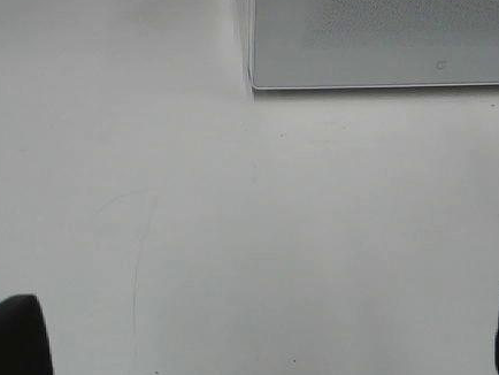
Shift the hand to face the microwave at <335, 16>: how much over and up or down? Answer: 5.7 centimeters right and 4.5 centimeters up
